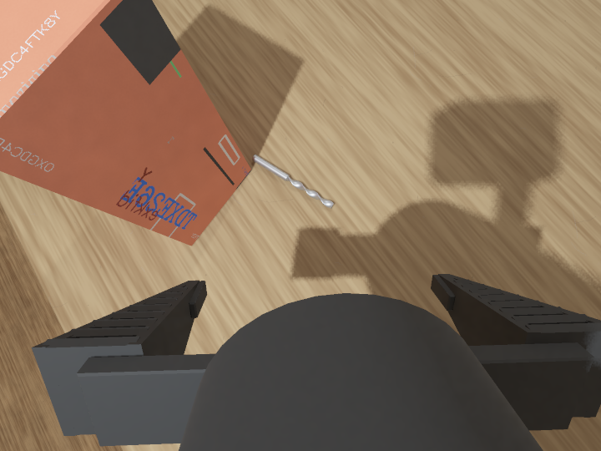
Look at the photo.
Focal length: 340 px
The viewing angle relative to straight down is 13°.
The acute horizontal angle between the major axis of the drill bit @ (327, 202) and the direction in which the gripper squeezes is 36°.
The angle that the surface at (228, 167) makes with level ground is 90°.
